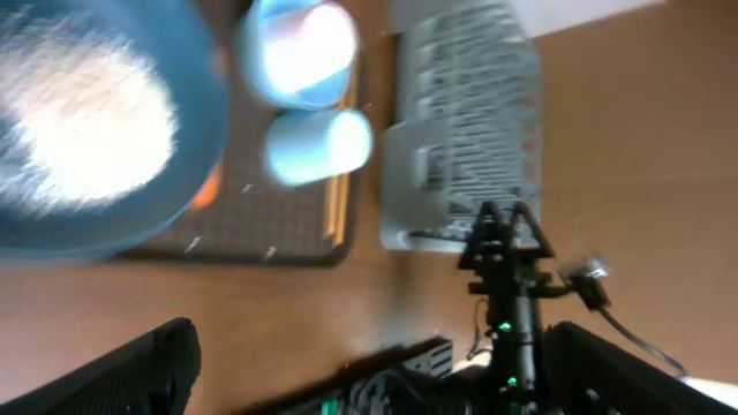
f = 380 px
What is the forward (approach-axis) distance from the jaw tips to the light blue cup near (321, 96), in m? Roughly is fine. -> Around 0.32 m to go.
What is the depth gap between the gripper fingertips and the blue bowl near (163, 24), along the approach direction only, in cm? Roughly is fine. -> Around 22 cm to go.
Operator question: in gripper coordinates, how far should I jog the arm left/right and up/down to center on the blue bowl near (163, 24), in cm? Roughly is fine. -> You'd move 15 cm to the left and 7 cm up.
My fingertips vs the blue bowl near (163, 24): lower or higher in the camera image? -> In the camera image, the fingertips appear lower than the blue bowl near (163, 24).
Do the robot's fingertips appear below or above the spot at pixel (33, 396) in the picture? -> In the picture, the robot's fingertips are above the spot at pixel (33, 396).
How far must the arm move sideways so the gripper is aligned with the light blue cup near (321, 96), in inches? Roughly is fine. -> My estimate is 2 in to the left.
